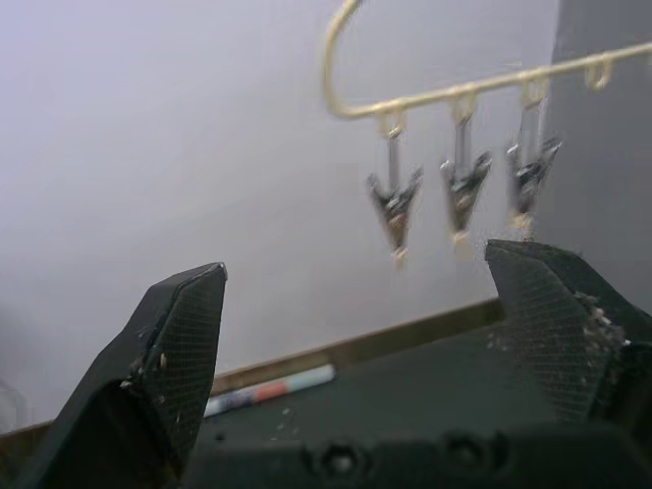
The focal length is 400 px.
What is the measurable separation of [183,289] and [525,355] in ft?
0.248

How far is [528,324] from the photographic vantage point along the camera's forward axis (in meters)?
0.087

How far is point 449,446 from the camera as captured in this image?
0.181 feet

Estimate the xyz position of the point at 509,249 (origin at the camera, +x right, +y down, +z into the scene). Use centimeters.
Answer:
(4.4, 0.1, 9.5)

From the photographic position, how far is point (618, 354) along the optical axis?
61 millimetres

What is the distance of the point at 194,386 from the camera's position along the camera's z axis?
0.077 m

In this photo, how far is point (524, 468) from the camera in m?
0.050

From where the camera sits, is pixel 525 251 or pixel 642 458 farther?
pixel 525 251

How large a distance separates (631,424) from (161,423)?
78mm

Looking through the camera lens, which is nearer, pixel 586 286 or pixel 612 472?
pixel 612 472

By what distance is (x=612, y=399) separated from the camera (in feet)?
0.213

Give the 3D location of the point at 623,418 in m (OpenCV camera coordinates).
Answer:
(0.049, 0.029, 0.065)

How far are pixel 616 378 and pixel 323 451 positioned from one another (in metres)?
0.048

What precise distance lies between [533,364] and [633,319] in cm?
2.6

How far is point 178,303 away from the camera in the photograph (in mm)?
75

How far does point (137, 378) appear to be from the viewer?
0.210 feet

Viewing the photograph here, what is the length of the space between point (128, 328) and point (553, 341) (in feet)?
0.267

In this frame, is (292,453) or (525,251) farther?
(525,251)

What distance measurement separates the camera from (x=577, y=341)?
0.070m

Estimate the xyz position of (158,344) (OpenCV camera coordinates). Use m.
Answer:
(-0.029, 0.018, 0.069)
